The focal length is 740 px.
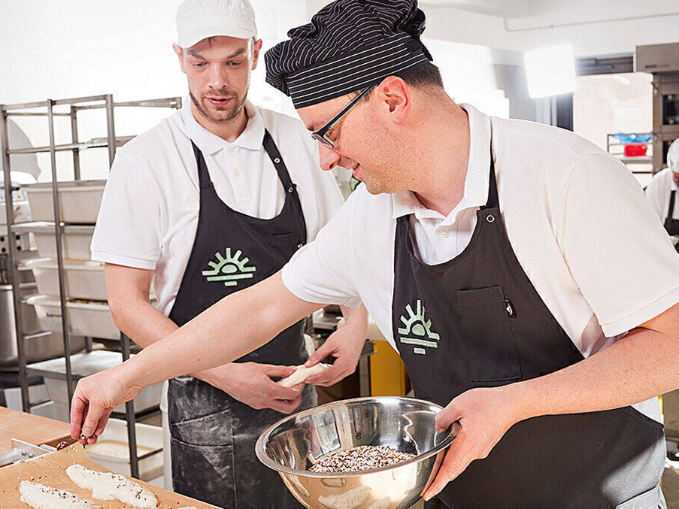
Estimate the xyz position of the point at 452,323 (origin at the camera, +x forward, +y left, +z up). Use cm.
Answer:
(127, -19, -12)

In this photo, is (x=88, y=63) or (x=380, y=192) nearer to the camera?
(x=380, y=192)

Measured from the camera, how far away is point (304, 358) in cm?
214

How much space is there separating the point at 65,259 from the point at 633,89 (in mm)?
5958

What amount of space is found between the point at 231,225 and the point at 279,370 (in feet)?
1.35

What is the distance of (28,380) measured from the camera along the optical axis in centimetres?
384

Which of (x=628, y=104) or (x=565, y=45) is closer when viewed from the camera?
(x=565, y=45)

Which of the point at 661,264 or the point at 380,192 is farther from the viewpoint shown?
the point at 380,192

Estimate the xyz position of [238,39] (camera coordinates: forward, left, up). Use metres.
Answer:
(1.97, 0.27, 0.57)

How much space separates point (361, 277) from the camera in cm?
143

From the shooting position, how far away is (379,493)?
0.96 metres

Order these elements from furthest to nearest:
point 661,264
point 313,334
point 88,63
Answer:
point 88,63 > point 313,334 > point 661,264

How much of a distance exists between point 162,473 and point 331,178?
178cm

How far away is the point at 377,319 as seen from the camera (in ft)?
4.77

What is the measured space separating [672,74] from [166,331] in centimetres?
531

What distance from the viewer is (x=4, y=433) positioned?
1.81 m

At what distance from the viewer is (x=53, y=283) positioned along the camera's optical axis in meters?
3.14

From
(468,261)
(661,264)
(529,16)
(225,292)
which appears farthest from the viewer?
(529,16)

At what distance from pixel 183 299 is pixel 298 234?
0.36 m

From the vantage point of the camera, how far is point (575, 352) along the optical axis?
120cm

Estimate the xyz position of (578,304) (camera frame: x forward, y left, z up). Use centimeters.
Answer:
(118, -38, -8)

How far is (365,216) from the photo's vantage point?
1398 millimetres

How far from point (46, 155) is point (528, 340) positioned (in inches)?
165
